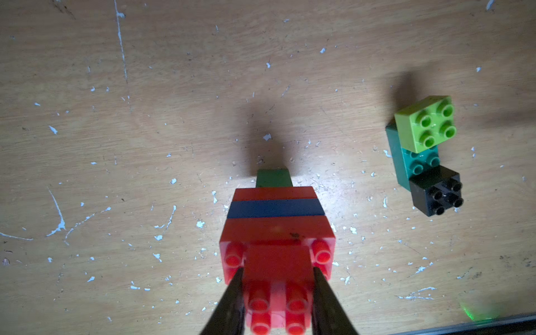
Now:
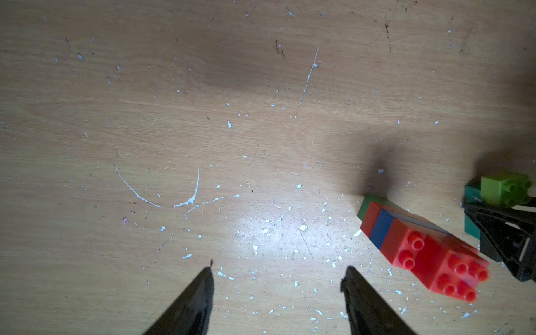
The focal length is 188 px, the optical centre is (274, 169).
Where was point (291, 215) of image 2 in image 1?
[181, 215]
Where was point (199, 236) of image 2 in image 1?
[92, 258]
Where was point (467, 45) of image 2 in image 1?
out of view
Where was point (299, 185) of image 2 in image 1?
[174, 179]
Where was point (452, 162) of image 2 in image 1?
[360, 101]
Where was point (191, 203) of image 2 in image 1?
[63, 228]
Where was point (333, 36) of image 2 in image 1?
out of view
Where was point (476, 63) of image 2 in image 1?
out of view
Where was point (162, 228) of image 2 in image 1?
[49, 259]
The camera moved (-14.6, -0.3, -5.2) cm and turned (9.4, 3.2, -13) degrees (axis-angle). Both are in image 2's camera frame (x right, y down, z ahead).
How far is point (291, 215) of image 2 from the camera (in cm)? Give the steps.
Match in image 1: (181, 215)
Lens distortion: small
With the camera's turn undone = (181, 215) rotated by (-9.4, -3.2, 13) degrees = (150, 225)
Disparity in x = 150 − 291 = -141 px
Pixels from centre = 150 − 274 = -124 px
Depth = (focal length × move right − pixels from centre × move ahead) / disparity = (188 × (-14.6) − (-124) × (-5.2)) / (-141) = (-2744.8 − 644.8) / (-141) = -3389.6 / (-141) = 24.0 cm
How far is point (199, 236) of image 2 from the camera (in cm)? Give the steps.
Match in image 1: (92, 258)
Lens distortion: small, but non-square pixels can throw off triangulation
Depth by eye ≈ 24.2 cm
